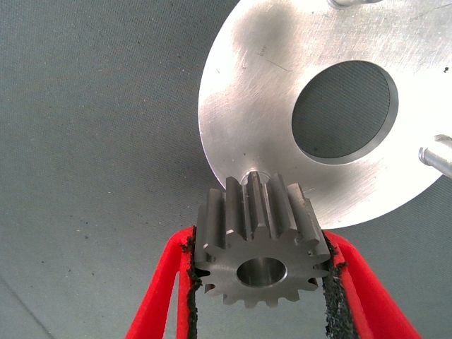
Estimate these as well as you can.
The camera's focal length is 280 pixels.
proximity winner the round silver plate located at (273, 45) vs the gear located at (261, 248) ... the gear
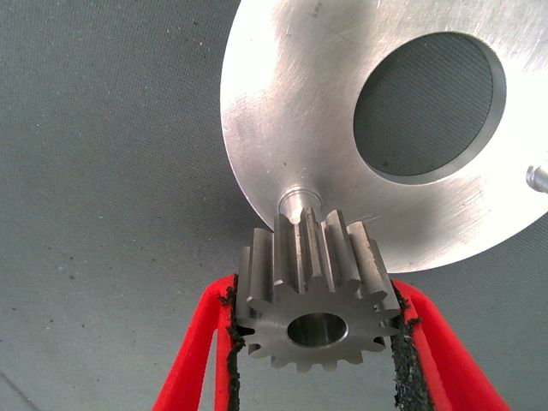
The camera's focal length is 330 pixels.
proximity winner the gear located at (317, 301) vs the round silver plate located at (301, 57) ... the gear
